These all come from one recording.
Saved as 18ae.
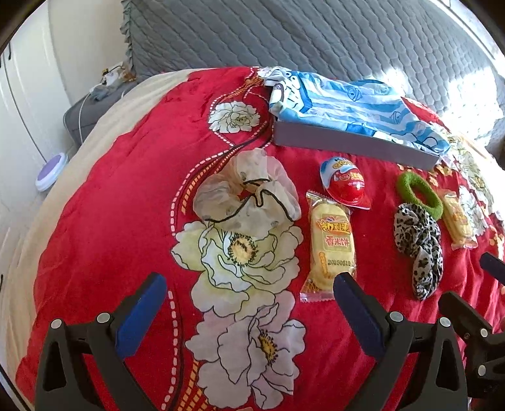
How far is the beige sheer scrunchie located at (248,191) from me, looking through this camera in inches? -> Maybe 7.3 inches.
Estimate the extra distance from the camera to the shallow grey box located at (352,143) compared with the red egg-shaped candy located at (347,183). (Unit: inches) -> That's about 2.5 inches.
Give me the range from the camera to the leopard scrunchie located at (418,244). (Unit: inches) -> Its depth is about 5.6 inches.
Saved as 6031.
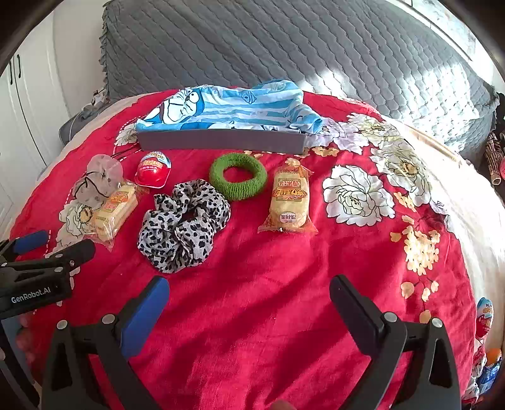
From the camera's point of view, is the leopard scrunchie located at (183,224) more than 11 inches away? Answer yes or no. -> No
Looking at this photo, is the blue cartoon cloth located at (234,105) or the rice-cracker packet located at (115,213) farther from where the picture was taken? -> The blue cartoon cloth is the more distant one.
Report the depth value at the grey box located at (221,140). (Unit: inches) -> I'd estimate 11.5 inches.
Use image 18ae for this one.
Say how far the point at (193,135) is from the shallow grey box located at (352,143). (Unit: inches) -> I get 9.2 inches.
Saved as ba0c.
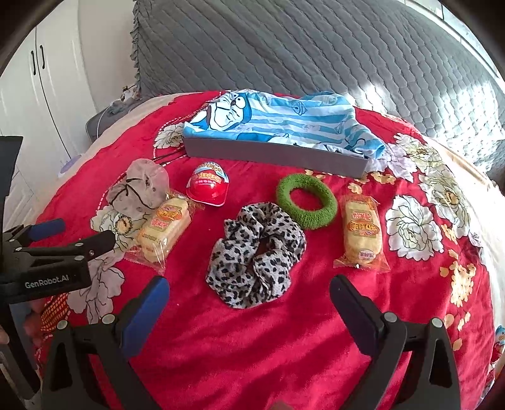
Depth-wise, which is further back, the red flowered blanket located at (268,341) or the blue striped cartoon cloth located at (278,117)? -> The blue striped cartoon cloth is further.
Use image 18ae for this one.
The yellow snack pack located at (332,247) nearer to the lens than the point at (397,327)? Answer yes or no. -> No
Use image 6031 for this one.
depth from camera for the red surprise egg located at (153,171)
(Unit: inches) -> 9.1 inches.
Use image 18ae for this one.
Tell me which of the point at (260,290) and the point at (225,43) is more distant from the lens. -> The point at (225,43) is the farther one.
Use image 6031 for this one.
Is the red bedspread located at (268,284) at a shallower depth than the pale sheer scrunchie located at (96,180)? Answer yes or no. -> Yes
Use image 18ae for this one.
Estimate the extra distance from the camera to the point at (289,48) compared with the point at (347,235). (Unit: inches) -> Around 13.0 inches deeper.
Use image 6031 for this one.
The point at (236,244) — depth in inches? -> The camera is 7.5 inches from the point at (236,244).
